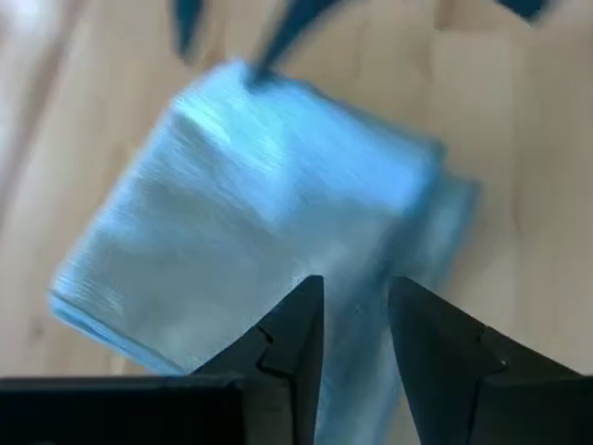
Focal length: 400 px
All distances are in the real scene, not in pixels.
The vector from point x=310, y=303 to point x=367, y=347 has a length of 10.1 centimeters.
Relative to the camera, point x=535, y=294 sits at a depth of 17.6 centimeters.
Between point x=310, y=303 and point x=185, y=291, the one lying at greater depth is point x=185, y=291.
